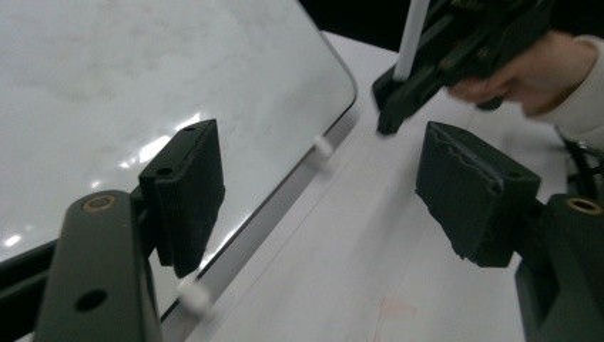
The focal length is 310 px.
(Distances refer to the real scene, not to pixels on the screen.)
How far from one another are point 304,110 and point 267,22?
0.315ft

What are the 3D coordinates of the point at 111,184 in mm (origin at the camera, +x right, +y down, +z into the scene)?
(-116, 8, 187)

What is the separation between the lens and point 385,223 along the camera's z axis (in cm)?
27.7

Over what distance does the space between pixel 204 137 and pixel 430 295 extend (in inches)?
8.39

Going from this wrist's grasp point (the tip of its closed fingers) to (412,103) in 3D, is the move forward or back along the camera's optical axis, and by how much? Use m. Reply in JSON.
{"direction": "forward", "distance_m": 0.101}

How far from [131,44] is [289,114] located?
13.6cm

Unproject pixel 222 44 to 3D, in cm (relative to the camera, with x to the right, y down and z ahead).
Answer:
(-6.8, -10.9, 26.6)

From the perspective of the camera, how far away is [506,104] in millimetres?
427

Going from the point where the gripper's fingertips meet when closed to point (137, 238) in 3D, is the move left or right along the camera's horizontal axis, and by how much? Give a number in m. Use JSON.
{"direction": "left", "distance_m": 0.040}

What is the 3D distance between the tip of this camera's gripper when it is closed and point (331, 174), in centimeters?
21.0

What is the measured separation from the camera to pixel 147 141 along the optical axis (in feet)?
0.68

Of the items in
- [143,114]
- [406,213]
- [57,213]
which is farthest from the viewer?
[406,213]

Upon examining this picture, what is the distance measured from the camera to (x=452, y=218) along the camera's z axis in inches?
3.71

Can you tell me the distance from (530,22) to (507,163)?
189 mm

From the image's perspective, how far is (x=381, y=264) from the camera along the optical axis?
24.9 centimetres

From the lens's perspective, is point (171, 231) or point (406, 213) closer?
point (171, 231)

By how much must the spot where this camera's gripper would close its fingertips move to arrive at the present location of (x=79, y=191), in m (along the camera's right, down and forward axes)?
(-0.133, 0.016, 0.068)

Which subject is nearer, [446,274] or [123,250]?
[123,250]

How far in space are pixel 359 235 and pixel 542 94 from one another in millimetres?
203

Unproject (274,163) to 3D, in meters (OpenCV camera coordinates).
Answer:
(-0.024, -0.007, 0.263)

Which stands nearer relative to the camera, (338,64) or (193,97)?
(193,97)

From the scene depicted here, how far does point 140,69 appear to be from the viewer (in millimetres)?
217

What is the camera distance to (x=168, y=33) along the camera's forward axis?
238 mm

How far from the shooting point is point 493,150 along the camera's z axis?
8.8cm

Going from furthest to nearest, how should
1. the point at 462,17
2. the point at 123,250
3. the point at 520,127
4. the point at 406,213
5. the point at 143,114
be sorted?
the point at 520,127 → the point at 406,213 → the point at 462,17 → the point at 143,114 → the point at 123,250

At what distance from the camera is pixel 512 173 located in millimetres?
77

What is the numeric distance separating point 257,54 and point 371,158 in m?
0.16
